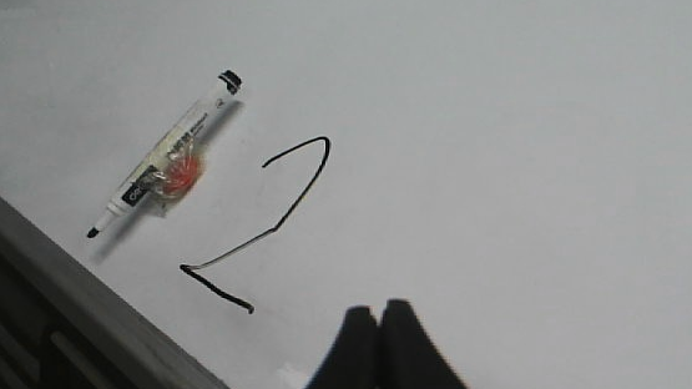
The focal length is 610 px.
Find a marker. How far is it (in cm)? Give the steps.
Position in the image: (208, 107)
Endpoints: (89, 237), (236, 76)
Size in pixels = sqrt((236 - 89)^2 + (237 - 76)^2) = 218 px
Physical size ≈ 13.7 cm
Distance from the camera = focal length * physical size / size in pixels = 610 * 13.7 / 218 = 38.3 cm
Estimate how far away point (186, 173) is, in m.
0.390
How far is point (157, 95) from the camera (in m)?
0.465
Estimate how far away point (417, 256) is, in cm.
30.4
